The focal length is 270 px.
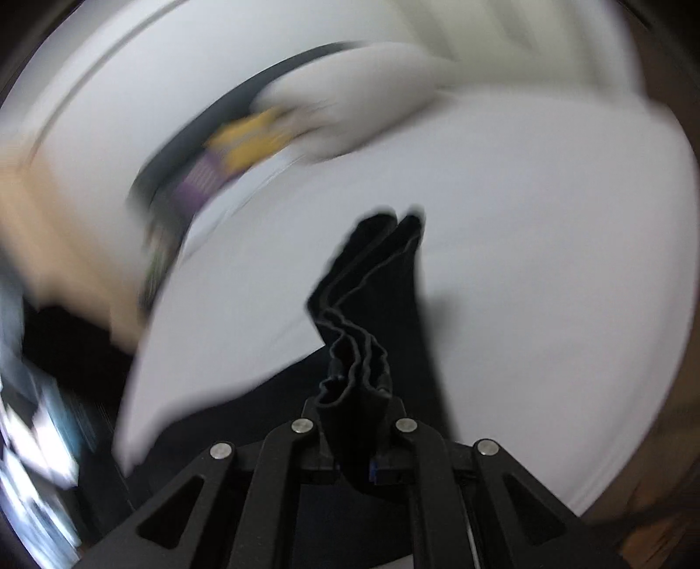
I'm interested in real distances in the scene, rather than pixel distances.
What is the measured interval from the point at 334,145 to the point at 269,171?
0.640 metres

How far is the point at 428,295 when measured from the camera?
0.290 metres

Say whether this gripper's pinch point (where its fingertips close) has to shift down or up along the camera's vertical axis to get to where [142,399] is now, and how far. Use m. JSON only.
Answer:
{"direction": "down", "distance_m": 0.183}

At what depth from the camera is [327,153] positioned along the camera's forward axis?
3.053ft

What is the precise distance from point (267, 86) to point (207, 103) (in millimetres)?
493

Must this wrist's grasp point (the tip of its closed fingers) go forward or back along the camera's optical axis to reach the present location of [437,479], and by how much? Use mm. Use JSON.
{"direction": "back", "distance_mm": 76}

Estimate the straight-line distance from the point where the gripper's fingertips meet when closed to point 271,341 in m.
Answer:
0.257

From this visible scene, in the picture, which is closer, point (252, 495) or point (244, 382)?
point (252, 495)

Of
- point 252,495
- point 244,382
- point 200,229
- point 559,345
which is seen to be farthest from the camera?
point 200,229

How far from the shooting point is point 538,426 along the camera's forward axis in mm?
147

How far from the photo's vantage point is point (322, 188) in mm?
723

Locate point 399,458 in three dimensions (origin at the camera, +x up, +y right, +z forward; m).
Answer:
(-0.045, 0.014, 0.067)

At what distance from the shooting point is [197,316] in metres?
0.553

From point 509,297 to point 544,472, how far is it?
0.171m

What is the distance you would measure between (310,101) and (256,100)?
1.215 m

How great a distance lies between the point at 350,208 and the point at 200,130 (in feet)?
5.946

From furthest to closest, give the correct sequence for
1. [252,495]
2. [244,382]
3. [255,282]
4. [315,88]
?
[315,88] > [255,282] > [244,382] > [252,495]

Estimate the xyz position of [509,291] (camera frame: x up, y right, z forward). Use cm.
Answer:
(1.1, 16.4, 24.1)

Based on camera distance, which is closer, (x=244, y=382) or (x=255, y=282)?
(x=244, y=382)

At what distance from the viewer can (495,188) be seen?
1.204ft

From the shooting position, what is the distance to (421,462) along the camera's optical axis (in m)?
0.060

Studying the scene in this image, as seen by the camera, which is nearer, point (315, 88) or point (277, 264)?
point (277, 264)

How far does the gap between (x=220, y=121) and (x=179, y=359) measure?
1895 mm

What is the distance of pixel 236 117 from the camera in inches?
59.81

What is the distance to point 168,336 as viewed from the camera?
579 mm

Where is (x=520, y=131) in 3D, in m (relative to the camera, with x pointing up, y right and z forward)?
(0.420, 0.422, 0.459)

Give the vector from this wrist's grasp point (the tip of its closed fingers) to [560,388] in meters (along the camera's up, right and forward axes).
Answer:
(-0.031, 0.165, 0.026)
